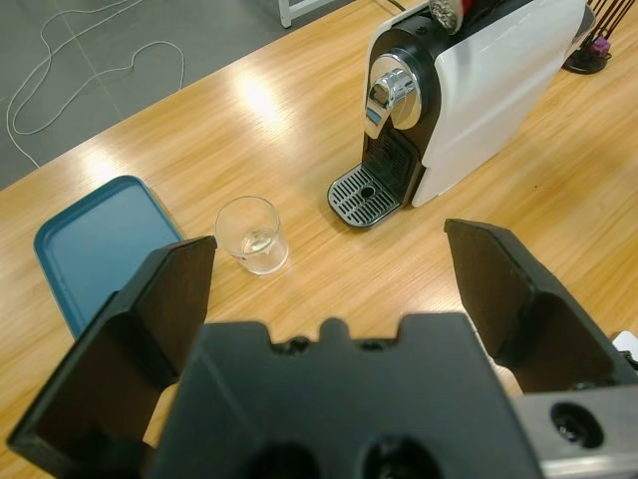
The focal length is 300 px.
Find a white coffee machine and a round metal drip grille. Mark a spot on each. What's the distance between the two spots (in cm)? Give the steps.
White coffee machine: pixel (451, 95), depth ~ 23.8 cm
Round metal drip grille: pixel (357, 197), depth ~ 39.8 cm
Offset in the image plane ~ 7.6 cm
Depth offset = 39.8 - 23.8 = 16.0 cm
Distance = sqrt(offset in the image plane**2 + depth offset**2) = sqrt(7.6**2 + 16.0**2) = 17.7 cm
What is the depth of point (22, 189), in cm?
44.5
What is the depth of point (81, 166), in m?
0.457
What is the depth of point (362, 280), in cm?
38.3
